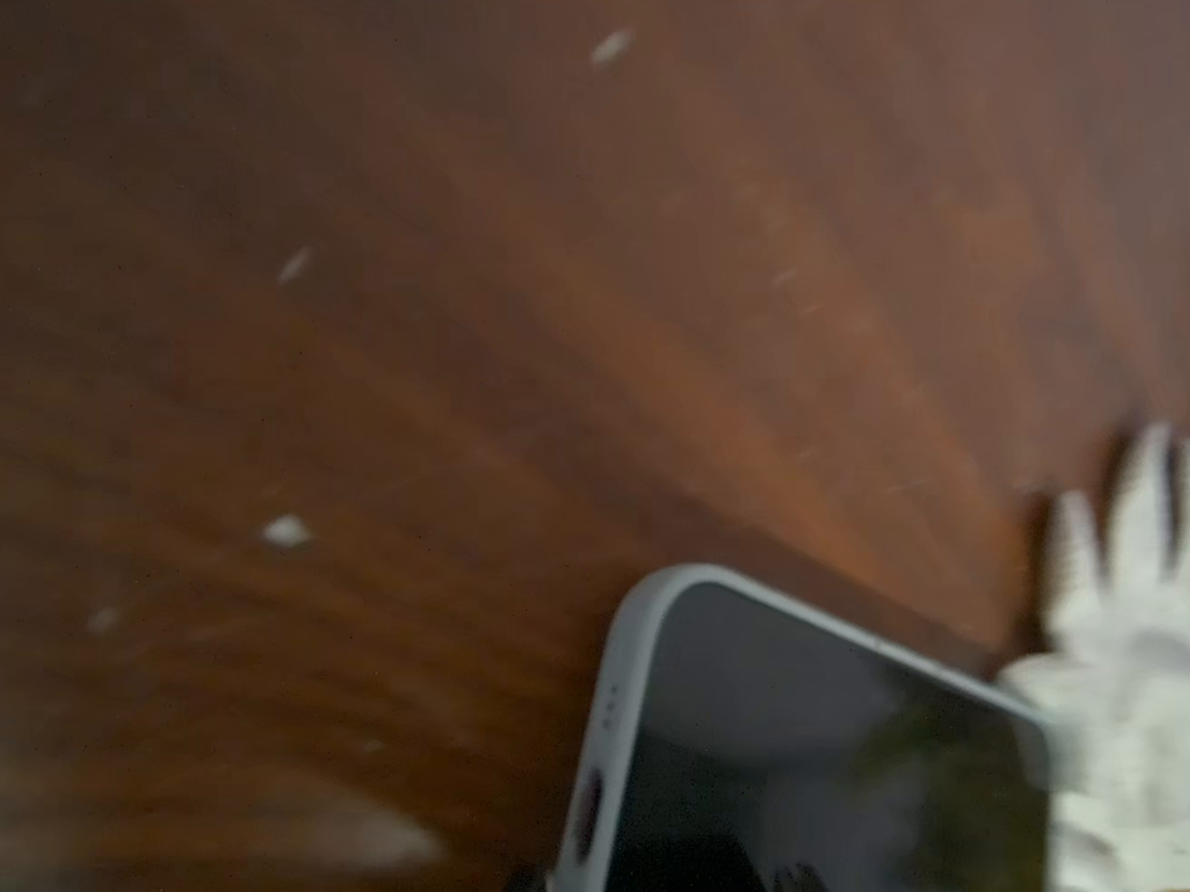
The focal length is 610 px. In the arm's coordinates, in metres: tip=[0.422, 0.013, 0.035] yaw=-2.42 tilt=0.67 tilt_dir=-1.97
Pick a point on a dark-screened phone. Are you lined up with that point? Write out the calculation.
Dark-screened phone: at (819, 788)
Where the gripper would land, going straight down: (653, 863)
Error right in the picture ≈ 0.030 m
Error up in the picture ≈ 0.004 m
Picture right, in the arm's axes = (cos(yaw), sin(yaw)) = (cos(-2.42), sin(-2.42)) = (-0.751, -0.661)
Picture up, in the arm's axes = (-sin(yaw), cos(yaw)) = (0.661, -0.751)
Move = error right × picture right + error up × picture up = 0.030 × (-0.751, -0.661) + 0.004 × (0.661, -0.751) = (-0.020, -0.023) m
Goal = tip + move = (0.422, 0.013) + (-0.020, -0.023) = (0.402, -0.010) m
Distance to move = √((-0.020)² + (-0.023)²) = 0.030 m
Lined up (within 0.02 m)? 0.030 ≥ 0.02, so no
